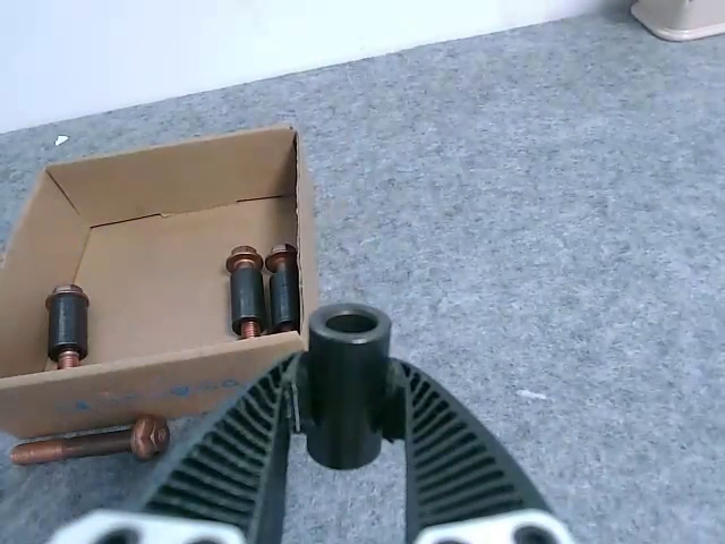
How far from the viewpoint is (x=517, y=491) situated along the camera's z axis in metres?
0.082

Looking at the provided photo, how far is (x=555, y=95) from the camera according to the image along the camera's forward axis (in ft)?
1.250

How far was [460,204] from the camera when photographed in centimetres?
32.0

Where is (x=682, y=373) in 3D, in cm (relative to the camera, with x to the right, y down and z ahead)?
(14.0, 4.6, 23.5)

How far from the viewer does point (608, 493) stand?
8.18 inches

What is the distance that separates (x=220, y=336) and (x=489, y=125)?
23.5 centimetres

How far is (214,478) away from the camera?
0.084m

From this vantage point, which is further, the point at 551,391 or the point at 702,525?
the point at 551,391

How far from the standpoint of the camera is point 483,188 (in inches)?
12.86

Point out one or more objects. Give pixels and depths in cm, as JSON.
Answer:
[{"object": "black sleeve", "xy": [350, 353], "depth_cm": 10.0}]

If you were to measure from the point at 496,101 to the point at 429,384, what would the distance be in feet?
1.066

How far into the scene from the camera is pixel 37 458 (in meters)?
0.239

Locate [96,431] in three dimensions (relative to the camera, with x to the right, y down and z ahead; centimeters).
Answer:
(-13.6, 7.7, 25.0)

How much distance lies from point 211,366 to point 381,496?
3.58 inches

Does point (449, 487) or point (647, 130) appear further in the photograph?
point (647, 130)

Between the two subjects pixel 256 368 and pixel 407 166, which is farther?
pixel 407 166

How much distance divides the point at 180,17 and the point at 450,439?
41.7cm

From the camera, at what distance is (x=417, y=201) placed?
1.072 feet
